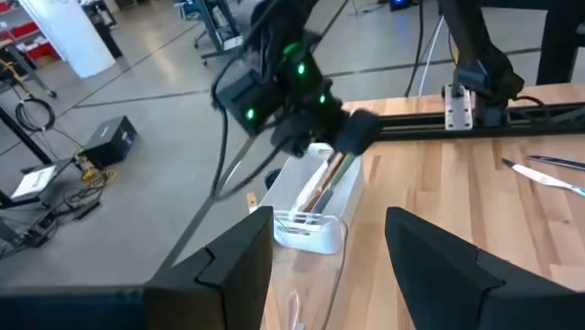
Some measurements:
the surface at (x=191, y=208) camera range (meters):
2.166
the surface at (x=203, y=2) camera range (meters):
3.798
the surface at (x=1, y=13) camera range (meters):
4.961
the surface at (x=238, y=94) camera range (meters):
0.394
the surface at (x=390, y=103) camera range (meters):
0.809
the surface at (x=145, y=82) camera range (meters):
4.393
